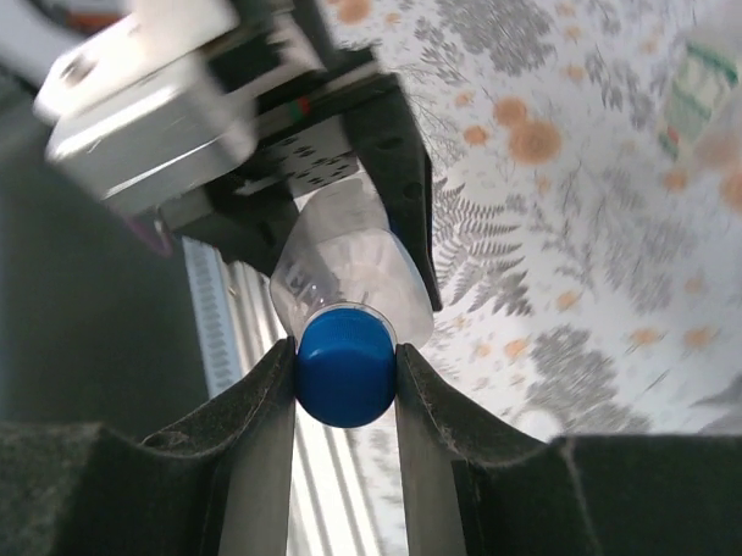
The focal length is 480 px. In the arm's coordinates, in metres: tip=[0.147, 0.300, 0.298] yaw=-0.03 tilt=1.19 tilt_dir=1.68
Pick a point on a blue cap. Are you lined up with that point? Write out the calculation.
Blue cap: at (345, 367)
Going straight down, the gripper lands at: (348, 351)
Error right in the image ≈ 0.005 m
Error up in the image ≈ -0.008 m
Image right, in the arm's axes = (cos(yaw), sin(yaw)) = (cos(-0.03), sin(-0.03)) = (1.000, -0.030)
Image up, in the arm's axes = (-sin(yaw), cos(yaw)) = (0.030, 1.000)
Move = error right × image right + error up × image up = 0.005 × (1.000, -0.030) + (-0.008) × (0.030, 1.000) = (0.005, -0.008) m
New position = tip + move = (0.147, 0.300) + (0.005, -0.008) = (0.152, 0.292) m
Length of the move = √(0.005² + (-0.008)²) = 0.009 m
Lined up (within 0.02 m)? 0.009 < 0.02, so yes
